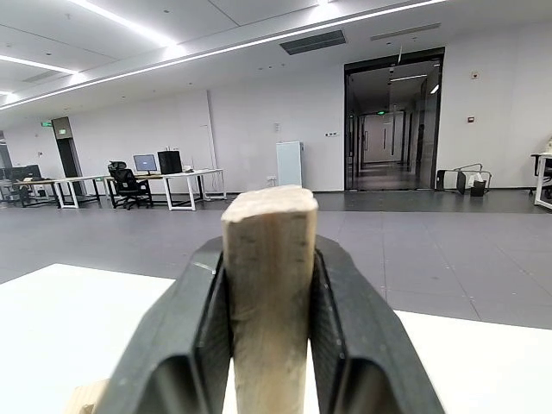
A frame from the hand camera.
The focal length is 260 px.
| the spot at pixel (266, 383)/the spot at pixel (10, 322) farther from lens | the spot at pixel (10, 322) |
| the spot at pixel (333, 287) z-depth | 2.5 in |
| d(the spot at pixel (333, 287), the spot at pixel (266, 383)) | 1.7 in |
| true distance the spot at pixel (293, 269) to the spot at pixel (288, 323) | 0.7 in |
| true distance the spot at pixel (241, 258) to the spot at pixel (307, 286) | 0.8 in |
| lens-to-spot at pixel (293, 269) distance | 2.7 in |
